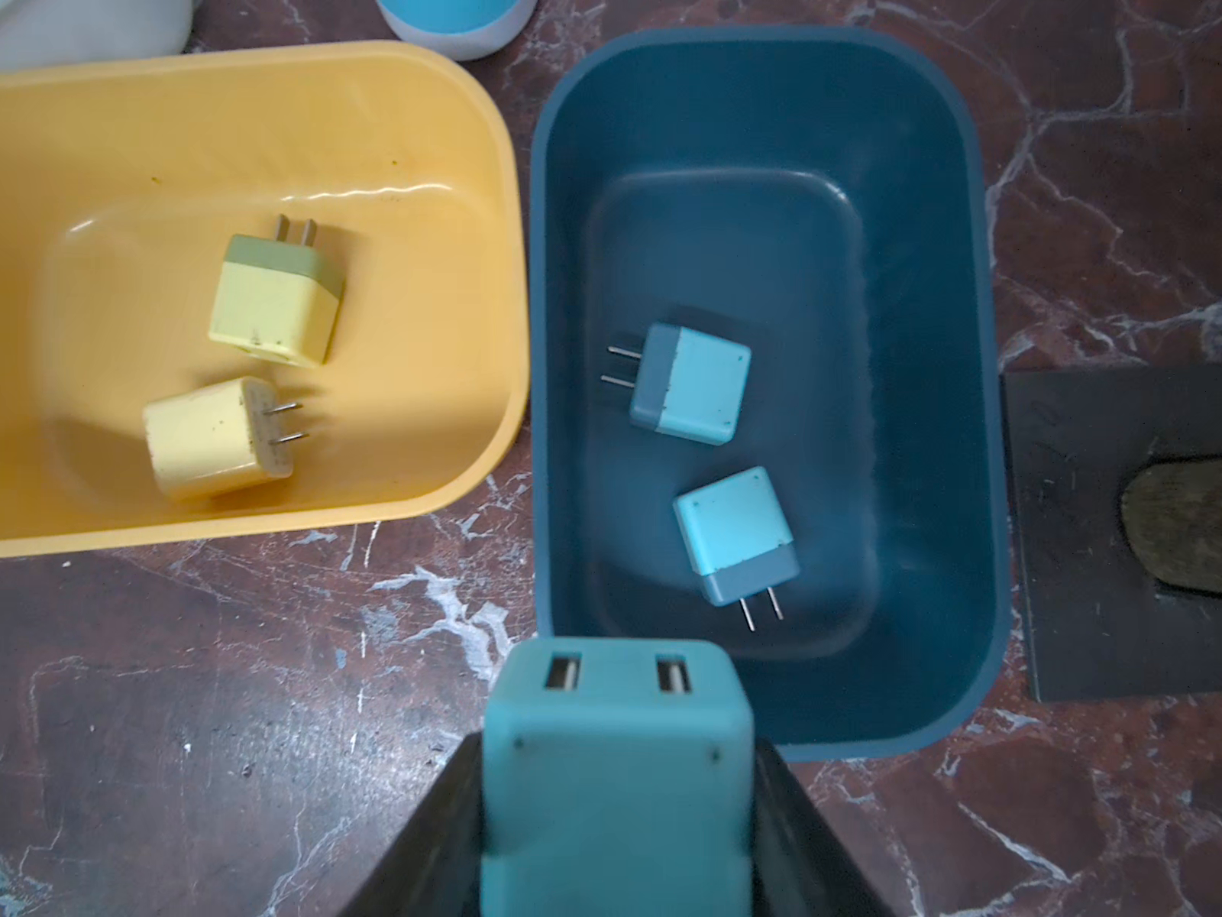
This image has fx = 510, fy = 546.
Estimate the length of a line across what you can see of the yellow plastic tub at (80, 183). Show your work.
Physical span ≈ 16.3 cm
Edge pixels: (179, 57), (221, 535)
Apparent span = √((221 − 179)² + (535 − 57)²) = 480 px
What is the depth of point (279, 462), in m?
0.230
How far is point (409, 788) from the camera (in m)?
0.235
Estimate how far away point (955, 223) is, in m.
0.193
